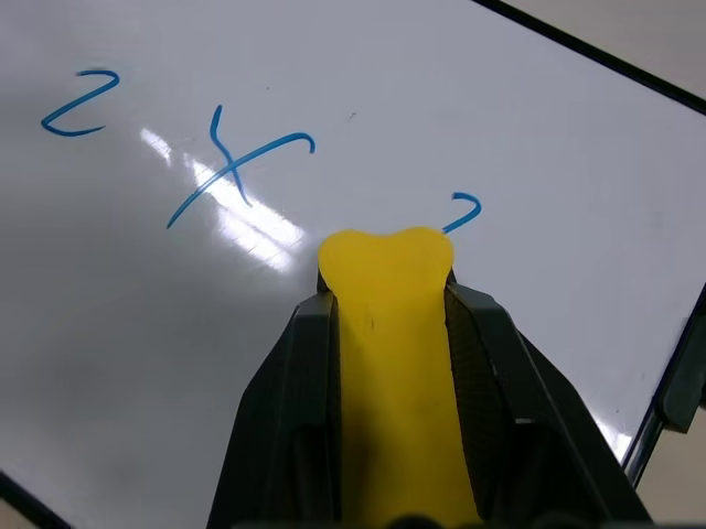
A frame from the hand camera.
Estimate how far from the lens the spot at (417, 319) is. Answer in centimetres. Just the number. 9.7
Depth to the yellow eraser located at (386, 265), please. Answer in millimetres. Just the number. 104
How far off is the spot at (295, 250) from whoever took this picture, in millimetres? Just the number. 126
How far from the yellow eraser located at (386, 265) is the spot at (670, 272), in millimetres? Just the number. 87
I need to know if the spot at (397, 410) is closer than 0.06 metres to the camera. no
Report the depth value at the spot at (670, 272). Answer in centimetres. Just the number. 12.5
